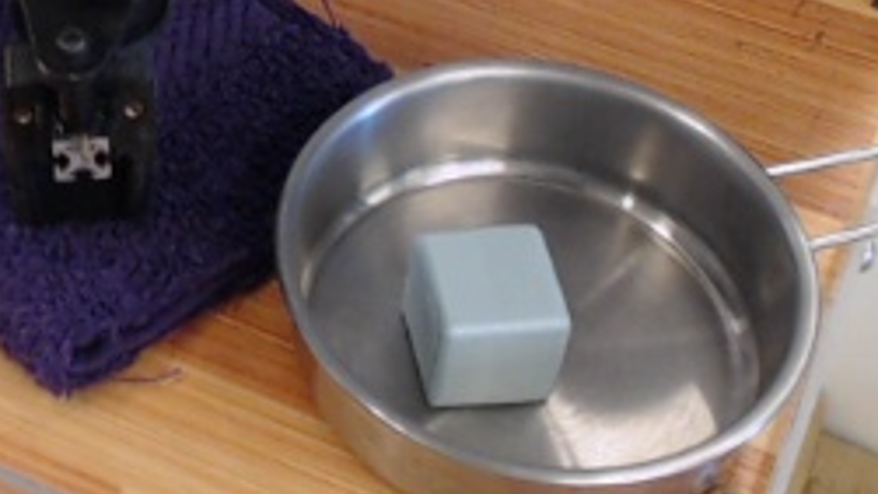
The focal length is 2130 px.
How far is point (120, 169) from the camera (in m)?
0.404
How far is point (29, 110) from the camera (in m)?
0.377
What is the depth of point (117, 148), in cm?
38.6
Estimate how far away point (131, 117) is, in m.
0.381
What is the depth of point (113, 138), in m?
0.384
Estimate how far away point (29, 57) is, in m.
0.380
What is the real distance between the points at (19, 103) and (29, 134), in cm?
0.9
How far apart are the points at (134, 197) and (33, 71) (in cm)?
4.4
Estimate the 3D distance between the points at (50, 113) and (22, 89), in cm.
0.8
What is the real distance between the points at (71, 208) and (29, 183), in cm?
2.1
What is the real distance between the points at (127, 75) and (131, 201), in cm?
4.4
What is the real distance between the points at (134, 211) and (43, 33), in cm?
6.1
